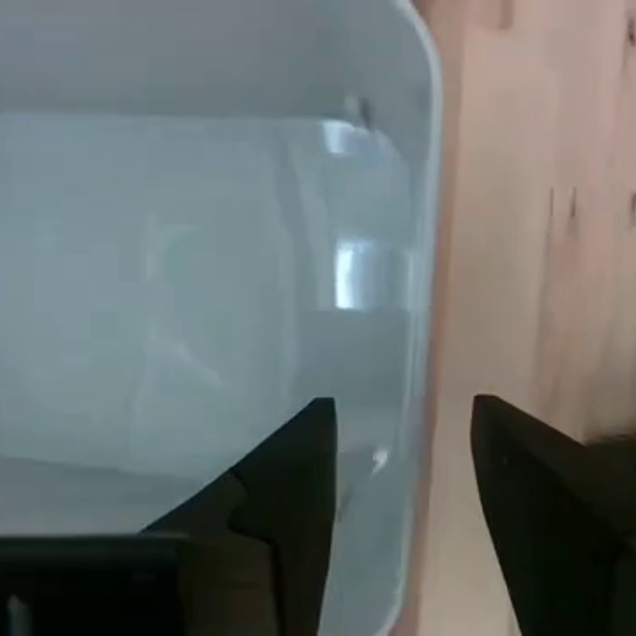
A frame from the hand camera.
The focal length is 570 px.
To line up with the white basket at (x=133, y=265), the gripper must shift left.
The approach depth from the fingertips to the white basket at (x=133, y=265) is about 18.5 centimetres.
